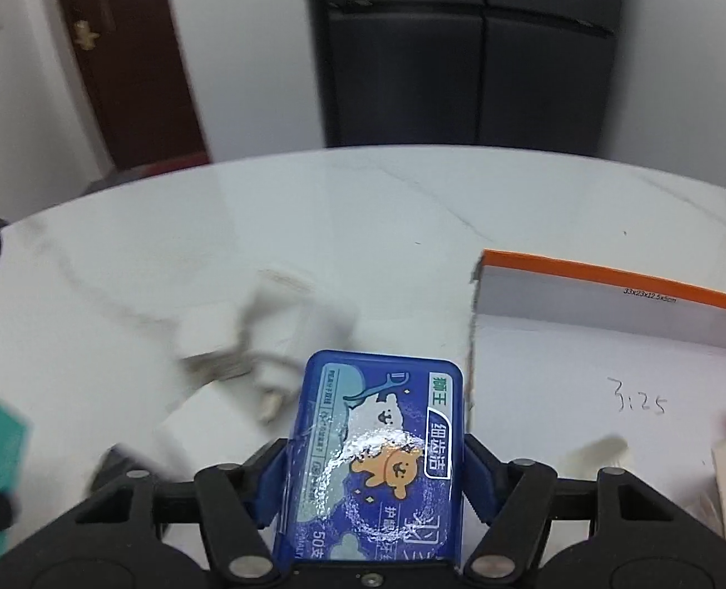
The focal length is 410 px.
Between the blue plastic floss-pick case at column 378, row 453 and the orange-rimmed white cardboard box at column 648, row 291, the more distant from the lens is the orange-rimmed white cardboard box.
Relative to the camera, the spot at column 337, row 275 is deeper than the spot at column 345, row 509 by 18 cm.
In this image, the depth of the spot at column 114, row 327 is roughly 26 cm.
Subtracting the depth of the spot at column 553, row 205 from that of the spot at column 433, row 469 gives -22 cm.
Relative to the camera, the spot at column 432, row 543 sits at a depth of 10 cm.
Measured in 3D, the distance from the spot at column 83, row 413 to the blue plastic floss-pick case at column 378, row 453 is 21 cm.
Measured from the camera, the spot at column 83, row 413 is 21 cm away.
